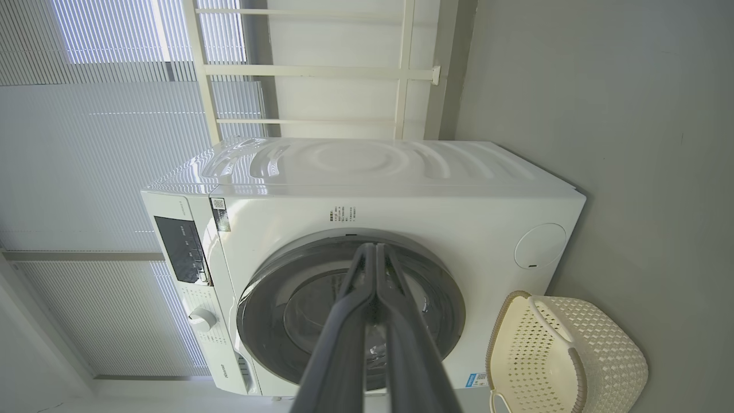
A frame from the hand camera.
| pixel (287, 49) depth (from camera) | 99.5 cm. |
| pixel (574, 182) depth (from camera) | 52.0 cm. |
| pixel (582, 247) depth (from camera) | 50.4 cm. |
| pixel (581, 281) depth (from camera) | 50.0 cm. |
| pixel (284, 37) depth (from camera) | 98.0 cm. |
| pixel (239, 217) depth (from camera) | 45.4 cm. |
